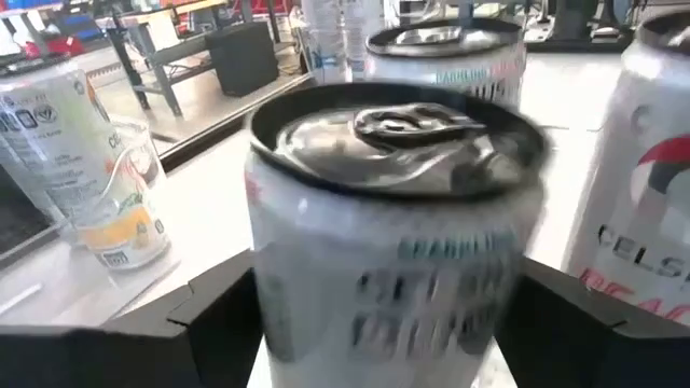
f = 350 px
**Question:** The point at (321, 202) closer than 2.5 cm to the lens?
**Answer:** no

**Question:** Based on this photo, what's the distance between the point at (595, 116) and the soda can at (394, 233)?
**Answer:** about 43.7 cm

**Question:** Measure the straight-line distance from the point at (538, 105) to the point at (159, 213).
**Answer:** about 43.7 cm

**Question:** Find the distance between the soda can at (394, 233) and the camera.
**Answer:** about 5.6 cm

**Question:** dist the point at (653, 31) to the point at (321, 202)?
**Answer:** about 10.4 cm

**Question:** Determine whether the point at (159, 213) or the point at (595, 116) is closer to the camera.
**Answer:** the point at (159, 213)

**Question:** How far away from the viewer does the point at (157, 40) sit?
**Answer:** about 320.2 cm

